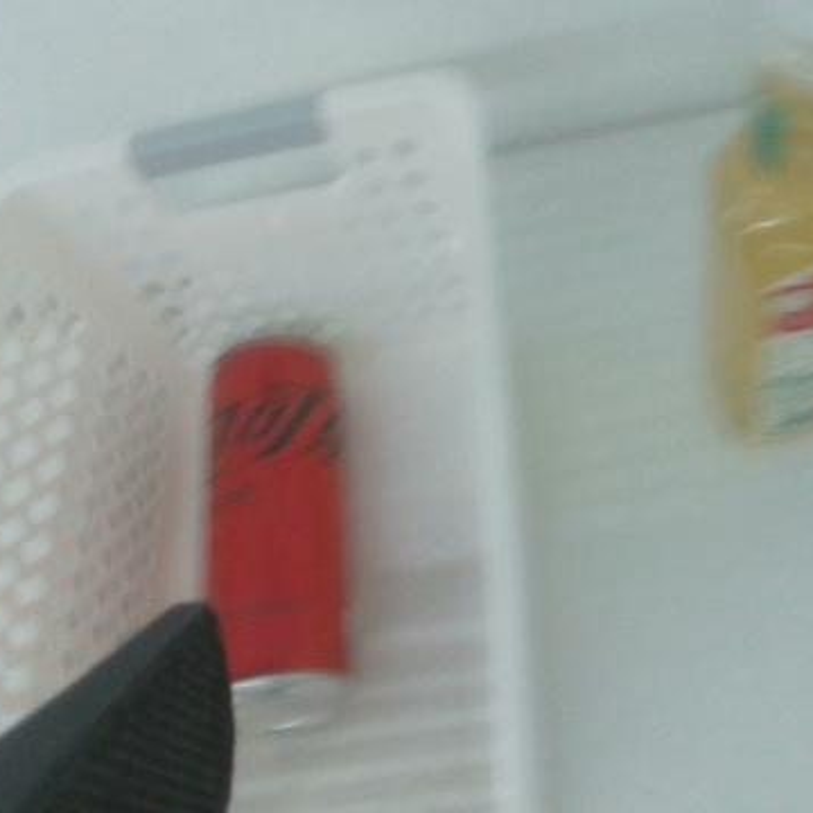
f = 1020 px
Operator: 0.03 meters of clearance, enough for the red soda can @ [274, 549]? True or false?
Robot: false
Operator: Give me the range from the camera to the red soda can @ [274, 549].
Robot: 0.366 meters
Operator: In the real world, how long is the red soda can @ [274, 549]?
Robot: 0.153 meters
